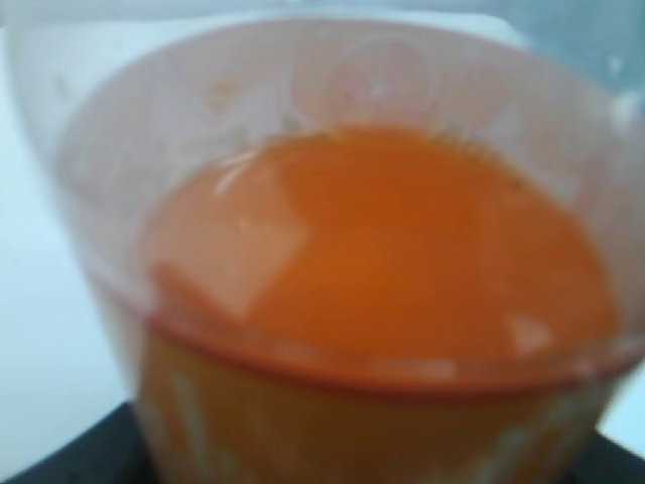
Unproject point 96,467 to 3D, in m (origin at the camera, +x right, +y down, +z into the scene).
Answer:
(-0.032, 0.034, 0.070)

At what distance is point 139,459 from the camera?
73 mm

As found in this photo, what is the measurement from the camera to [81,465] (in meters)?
0.070

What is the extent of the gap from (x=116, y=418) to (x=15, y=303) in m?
0.169

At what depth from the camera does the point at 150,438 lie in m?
0.079

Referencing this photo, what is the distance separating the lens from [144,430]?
8.1cm

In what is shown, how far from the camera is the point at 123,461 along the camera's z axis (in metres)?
0.071

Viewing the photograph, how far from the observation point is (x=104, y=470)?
0.069m

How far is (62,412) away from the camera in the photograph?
0.185 metres

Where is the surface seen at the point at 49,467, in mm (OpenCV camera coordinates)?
(-38, 34, 70)

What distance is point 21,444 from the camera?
17.8 centimetres

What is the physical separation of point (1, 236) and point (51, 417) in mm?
112

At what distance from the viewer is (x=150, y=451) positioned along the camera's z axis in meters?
0.076

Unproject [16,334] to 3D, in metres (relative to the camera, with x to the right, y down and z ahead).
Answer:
(-0.126, 0.045, 0.206)
